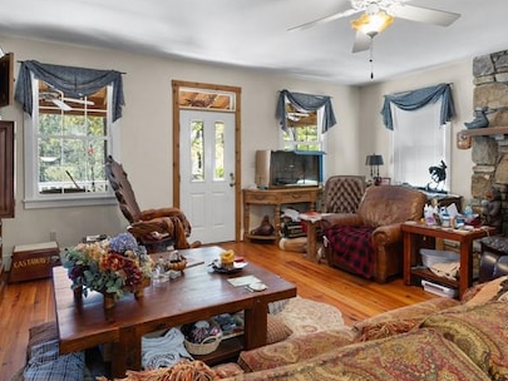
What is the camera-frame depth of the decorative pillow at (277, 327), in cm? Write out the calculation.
Edge pixels: (271, 314), (271, 344)
Actual span across the view ≈ 19.7 cm
Apparent span = 344 − 314 = 30 px
Focal length ≈ 360 px
Depth = focal length × actual span / apparent span = 360 × 19.7 / 30 = 236.4 cm
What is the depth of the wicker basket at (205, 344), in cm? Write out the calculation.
Edge pixels: (184, 344), (221, 340)
Actual span across the view ≈ 20.9 cm
Apparent span = √((221 − 184)² + (344 − 340)²) = 37 px
Depth = focal length × actual span / apparent span = 360 × 20.9 / 37 = 203.4 cm
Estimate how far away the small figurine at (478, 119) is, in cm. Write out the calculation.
Edge pixels: (464, 123), (489, 123)
Actual span across the view ≈ 30.1 cm
Apparent span = 489 − 464 = 25 px
Depth = focal length × actual span / apparent span = 360 × 30.1 / 25 = 433.4 cm
